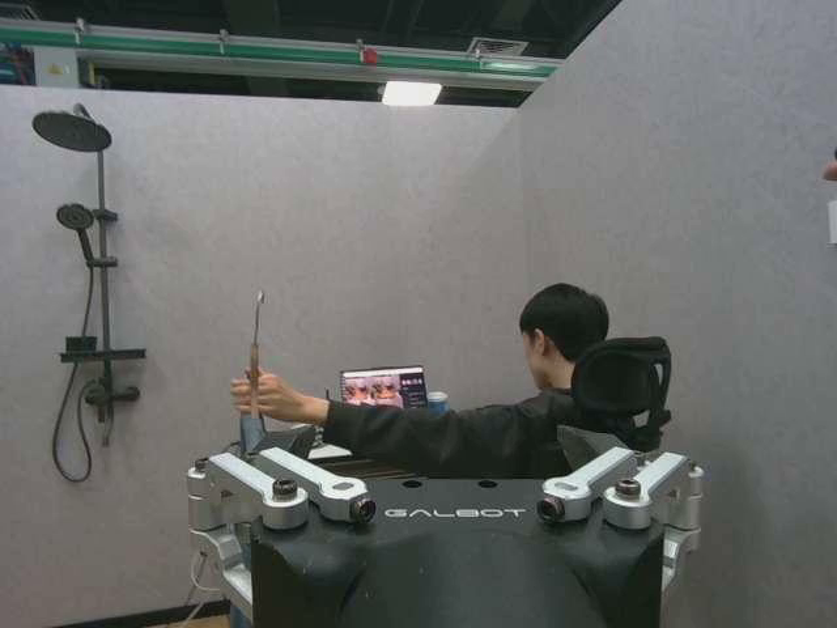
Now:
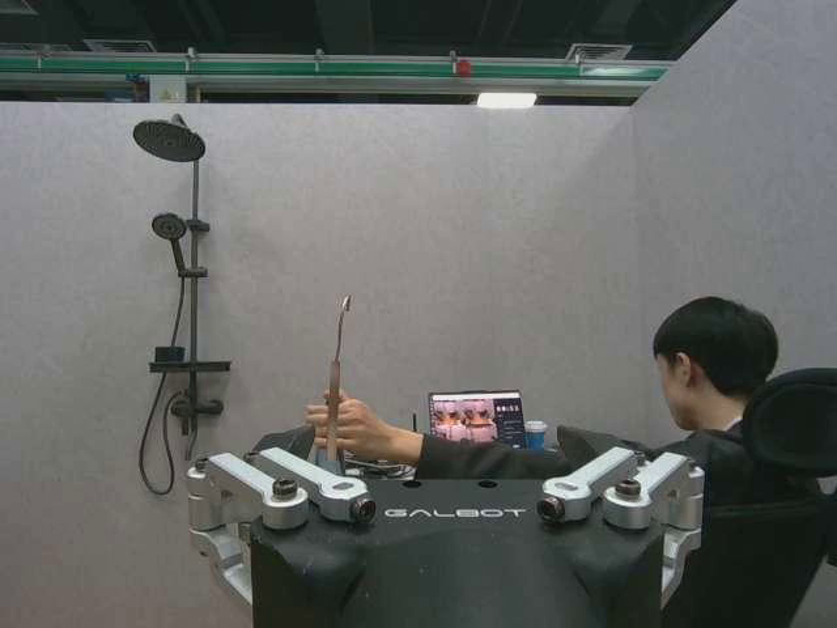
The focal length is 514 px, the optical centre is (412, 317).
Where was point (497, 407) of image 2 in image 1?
[402, 381]
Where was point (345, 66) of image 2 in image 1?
[252, 48]
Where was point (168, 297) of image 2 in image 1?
[76, 287]
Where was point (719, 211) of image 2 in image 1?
[585, 207]
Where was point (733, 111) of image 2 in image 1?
[593, 123]
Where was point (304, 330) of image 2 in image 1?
[219, 316]
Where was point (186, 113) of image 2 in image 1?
[88, 101]
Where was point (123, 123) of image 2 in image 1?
[16, 108]
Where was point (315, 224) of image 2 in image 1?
[227, 214]
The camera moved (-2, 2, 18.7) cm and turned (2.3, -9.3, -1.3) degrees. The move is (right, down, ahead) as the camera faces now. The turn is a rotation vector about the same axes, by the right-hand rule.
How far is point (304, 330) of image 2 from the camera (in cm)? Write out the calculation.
Match in image 1: (219, 316)
Lens distortion: small
Without the rotation = (219, 316) rotated by (-2.3, 9.3, 1.3) degrees = (309, 333)
Parallax in x = 309 - 304 = 5 px, too small to triangulate
Estimated depth ≈ 206.5 cm
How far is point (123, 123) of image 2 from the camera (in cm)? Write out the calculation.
Match in image 1: (16, 108)
Lens distortion: small
Without the rotation = (16, 108) rotated by (-2.3, 9.3, 1.3) degrees = (143, 144)
Parallax in y = 144 - 123 = 21 px
Pixels from centre = 144 - 317 = -173 px
Depth = (focal length · move down - pixels from centre · move ahead) / parallax = (514 · 2 - (-173) · 18.7) / 21 = (1028 - (-3235.1)) / 21 = 4263.1 / 21 = 203.0 cm
